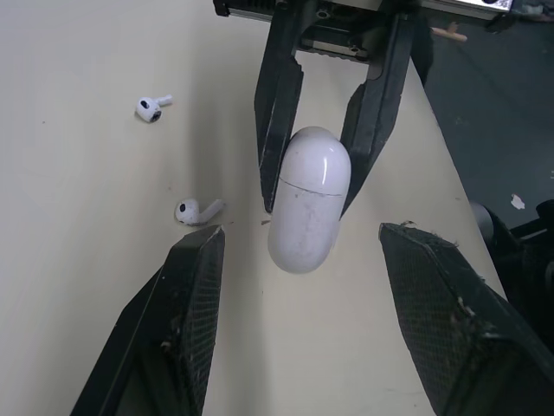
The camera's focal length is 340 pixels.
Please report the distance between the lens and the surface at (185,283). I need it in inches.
By my estimate, the surface at (185,283) is 2.7 inches from the camera.

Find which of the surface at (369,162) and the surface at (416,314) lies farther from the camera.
Measured from the camera, the farther of the surface at (369,162) and the surface at (416,314) is the surface at (369,162).

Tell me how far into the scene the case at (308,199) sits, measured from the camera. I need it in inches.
Along the camera's viewing axis, the case at (308,199) is 3.5 inches out.

